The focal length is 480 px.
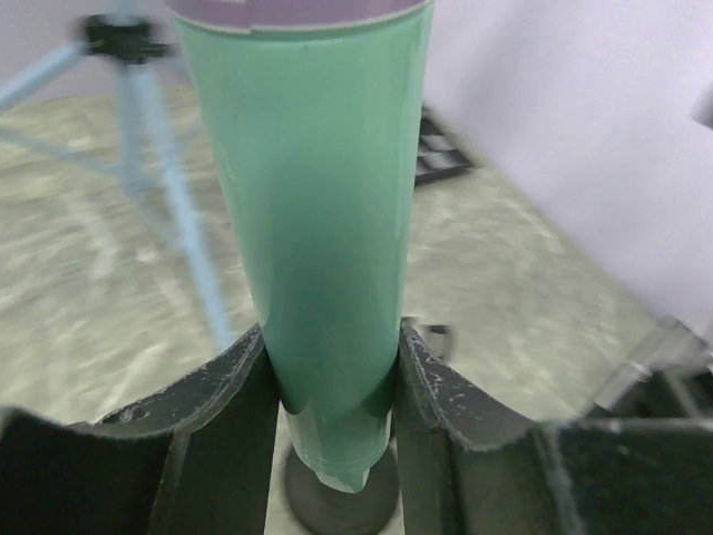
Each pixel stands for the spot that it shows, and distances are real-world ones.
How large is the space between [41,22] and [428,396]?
2.257 ft

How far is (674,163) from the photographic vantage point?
674 millimetres

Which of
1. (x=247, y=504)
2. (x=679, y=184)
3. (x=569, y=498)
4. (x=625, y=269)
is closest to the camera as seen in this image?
(x=569, y=498)

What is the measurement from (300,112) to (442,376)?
6.1cm

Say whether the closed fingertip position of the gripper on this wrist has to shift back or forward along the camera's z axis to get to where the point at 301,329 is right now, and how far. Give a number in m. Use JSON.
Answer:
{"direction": "back", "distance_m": 0.058}

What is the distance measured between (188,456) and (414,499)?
49mm

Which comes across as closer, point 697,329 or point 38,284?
point 38,284

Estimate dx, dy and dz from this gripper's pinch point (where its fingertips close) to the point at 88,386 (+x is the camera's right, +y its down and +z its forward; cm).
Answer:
(-23.4, 8.7, 27.7)

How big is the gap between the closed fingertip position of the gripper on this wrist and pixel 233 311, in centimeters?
39.0

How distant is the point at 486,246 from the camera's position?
707 millimetres

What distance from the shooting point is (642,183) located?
71.4cm

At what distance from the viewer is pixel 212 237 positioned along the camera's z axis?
0.569m

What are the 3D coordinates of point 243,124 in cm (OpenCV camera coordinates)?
(-1.5, -1.8, 6.2)

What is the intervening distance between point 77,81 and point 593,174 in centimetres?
76.7

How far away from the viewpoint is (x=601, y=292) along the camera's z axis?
72.5cm

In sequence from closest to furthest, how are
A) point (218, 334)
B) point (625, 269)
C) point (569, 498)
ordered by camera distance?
1. point (569, 498)
2. point (218, 334)
3. point (625, 269)

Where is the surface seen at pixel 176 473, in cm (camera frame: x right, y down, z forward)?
(-2.1, 2.4, 5.7)

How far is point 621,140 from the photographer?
0.718 m

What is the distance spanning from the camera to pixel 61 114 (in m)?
0.615

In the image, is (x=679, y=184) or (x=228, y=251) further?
(x=679, y=184)

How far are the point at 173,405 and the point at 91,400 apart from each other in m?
0.406

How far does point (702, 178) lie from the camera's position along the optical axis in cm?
65.4

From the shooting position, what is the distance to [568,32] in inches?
28.52

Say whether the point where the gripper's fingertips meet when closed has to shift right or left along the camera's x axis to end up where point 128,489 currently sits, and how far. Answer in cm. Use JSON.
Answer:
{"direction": "left", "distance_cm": 2.0}

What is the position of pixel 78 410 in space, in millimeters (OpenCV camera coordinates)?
(-240, 123, 412)

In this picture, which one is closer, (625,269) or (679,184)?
(679,184)

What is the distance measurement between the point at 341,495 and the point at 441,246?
369mm
